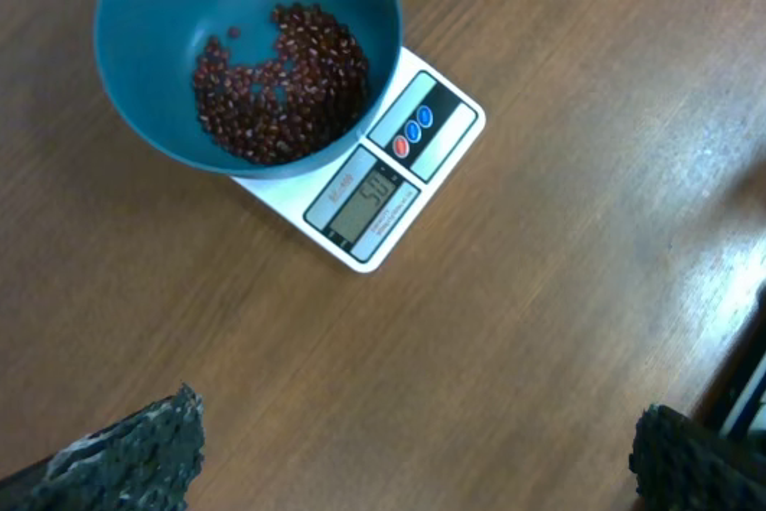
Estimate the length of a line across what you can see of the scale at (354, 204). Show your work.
Physical size ≈ 15.2 cm
Edges: (302, 230), (428, 65)
Apparent size = sqrt((428 - 302)^2 + (230 - 65)^2) = 208 px
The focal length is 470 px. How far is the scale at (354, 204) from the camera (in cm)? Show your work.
Depth = focal length * physical size / apparent size = 470 * 15.2 / 208 = 34.3 cm
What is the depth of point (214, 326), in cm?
33.0
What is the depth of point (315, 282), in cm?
33.8
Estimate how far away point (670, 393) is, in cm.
34.0
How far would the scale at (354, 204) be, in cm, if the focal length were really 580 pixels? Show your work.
Depth = focal length * physical size / apparent size = 580 * 15.2 / 208 = 42.4 cm
